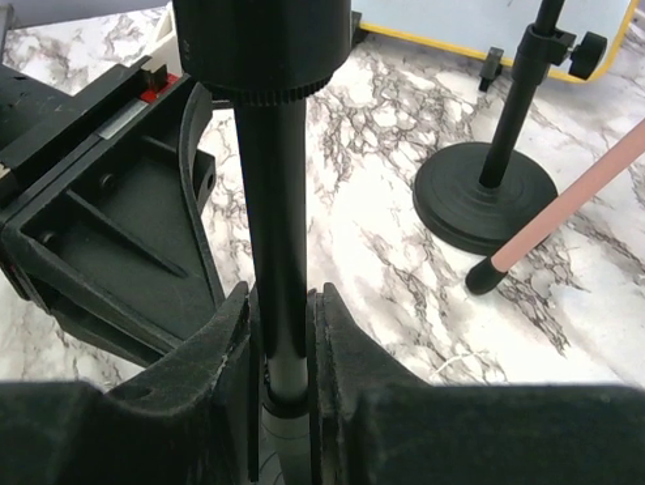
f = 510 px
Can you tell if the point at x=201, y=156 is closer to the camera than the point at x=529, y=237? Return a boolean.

true

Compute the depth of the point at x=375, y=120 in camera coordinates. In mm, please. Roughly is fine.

Looking through the camera, the point at x=375, y=120 is about 475 mm away.

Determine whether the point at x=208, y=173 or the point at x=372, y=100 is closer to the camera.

The nearer to the camera, of the point at x=208, y=173 and the point at x=372, y=100, is the point at x=208, y=173.

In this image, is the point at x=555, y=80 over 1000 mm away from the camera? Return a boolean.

false

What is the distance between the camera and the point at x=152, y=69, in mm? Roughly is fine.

The camera sees the point at x=152, y=69 at a depth of 199 mm.

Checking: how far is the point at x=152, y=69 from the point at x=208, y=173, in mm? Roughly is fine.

The estimated distance from the point at x=208, y=173 to the point at x=152, y=69 is 55 mm.

